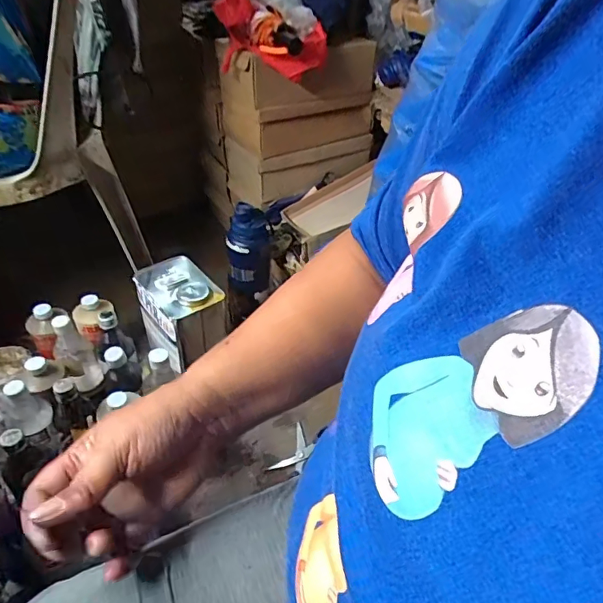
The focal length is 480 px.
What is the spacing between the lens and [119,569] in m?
0.29

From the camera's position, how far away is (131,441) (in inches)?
11.47

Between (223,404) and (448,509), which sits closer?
(448,509)

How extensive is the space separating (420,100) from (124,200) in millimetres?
624

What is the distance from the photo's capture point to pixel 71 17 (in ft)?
2.48

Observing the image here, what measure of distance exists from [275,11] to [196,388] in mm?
911

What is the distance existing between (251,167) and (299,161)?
0.12m

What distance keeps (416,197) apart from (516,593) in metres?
0.16

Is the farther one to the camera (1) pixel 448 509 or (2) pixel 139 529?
(2) pixel 139 529

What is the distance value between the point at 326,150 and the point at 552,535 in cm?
110.4

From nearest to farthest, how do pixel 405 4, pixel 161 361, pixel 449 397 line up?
pixel 449 397 < pixel 161 361 < pixel 405 4

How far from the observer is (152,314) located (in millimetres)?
863

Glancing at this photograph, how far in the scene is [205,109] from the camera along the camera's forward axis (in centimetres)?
133.1

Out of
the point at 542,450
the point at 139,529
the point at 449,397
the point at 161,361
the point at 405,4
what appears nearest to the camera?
the point at 542,450

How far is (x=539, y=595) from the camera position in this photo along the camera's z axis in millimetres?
129

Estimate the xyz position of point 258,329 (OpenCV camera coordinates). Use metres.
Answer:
(-0.031, 0.020, 0.349)

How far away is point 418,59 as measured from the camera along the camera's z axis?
779mm

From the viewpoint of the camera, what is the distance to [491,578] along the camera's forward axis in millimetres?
138

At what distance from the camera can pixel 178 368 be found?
865mm

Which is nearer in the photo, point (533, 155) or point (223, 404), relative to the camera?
point (533, 155)

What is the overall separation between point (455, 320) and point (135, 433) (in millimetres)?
212

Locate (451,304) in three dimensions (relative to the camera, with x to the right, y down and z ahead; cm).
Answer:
(5.7, 0.1, 18.0)

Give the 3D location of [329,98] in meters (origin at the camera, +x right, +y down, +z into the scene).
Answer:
(0.062, -0.454, 1.086)
